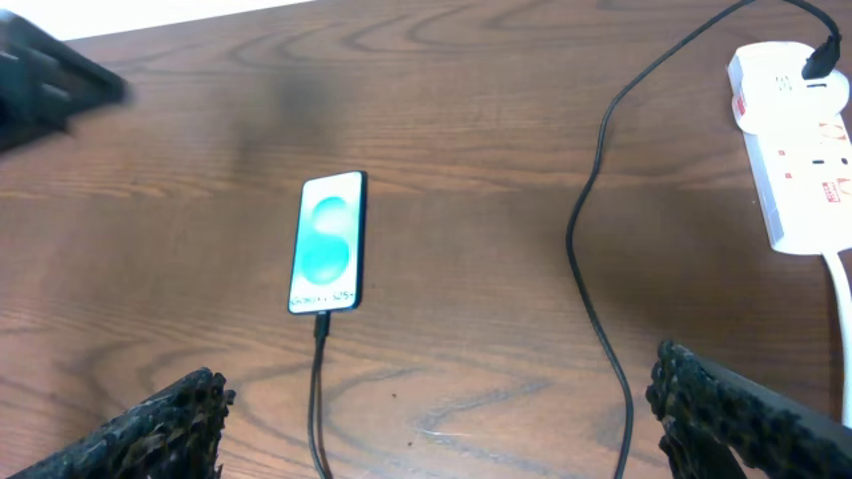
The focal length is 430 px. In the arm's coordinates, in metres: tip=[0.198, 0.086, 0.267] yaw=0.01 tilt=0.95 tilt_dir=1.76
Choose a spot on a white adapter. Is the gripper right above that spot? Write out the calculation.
White adapter: at (788, 107)
Spot straight below the gripper: (510, 449)
Offset right in the picture ≈ 0.245 m
Offset up in the picture ≈ 0.240 m
Picture right, in the arm's axes = (cos(yaw), sin(yaw)) = (cos(0.01), sin(0.01)) = (1.000, 0.010)
Picture up, in the arm's axes = (-sin(yaw), cos(yaw)) = (-0.010, 1.000)
Move = offset right * picture right + offset up * picture up = 0.245 * (1.000, 0.010) + 0.240 * (-0.010, 1.000) = (0.243, 0.242) m
New position = tip + move = (0.198, 0.086) + (0.243, 0.242) = (0.441, 0.328) m
Length of the move = sqrt(0.243^2 + 0.242^2) = 0.343 m
Lined up (within 0.02 m)? 0.343 >= 0.02, so no
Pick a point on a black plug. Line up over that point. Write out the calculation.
Black plug: at (820, 64)
Spot straight below the gripper: (510, 449)
Offset right in the picture ≈ 0.266 m
Offset up in the picture ≈ 0.260 m
Picture right, in the arm's axes = (cos(yaw), sin(yaw)) = (cos(0.01), sin(0.01)) = (1.000, 0.010)
Picture up, in the arm's axes = (-sin(yaw), cos(yaw)) = (-0.010, 1.000)
Move = offset right * picture right + offset up * picture up = 0.266 * (1.000, 0.010) + 0.260 * (-0.010, 1.000) = (0.263, 0.263) m
New position = tip + move = (0.198, 0.086) + (0.263, 0.263) = (0.461, 0.349) m
Length of the move = sqrt(0.263^2 + 0.263^2) = 0.372 m
Lined up before moving (within 0.02 m)? 0.372 >= 0.02, so no
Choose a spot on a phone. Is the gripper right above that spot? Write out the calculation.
Phone: at (333, 208)
Spot straight below the gripper: (510, 449)
Offset right in the picture ≈ -0.166 m
Offset up in the picture ≈ 0.236 m
Picture right, in the arm's axes = (cos(yaw), sin(yaw)) = (cos(0.01), sin(0.01)) = (1.000, 0.010)
Picture up, in the arm's axes = (-sin(yaw), cos(yaw)) = (-0.010, 1.000)
Move = offset right * picture right + offset up * picture up = -0.166 * (1.000, 0.010) + 0.236 * (-0.010, 1.000) = (-0.168, 0.234) m
New position = tip + move = (0.198, 0.086) + (-0.168, 0.234) = (0.030, 0.320) m
Length of the move = sqrt((-0.168)^2 + 0.234^2) = 0.288 m
Lined up (within 0.02 m)? 0.288 >= 0.02, so no
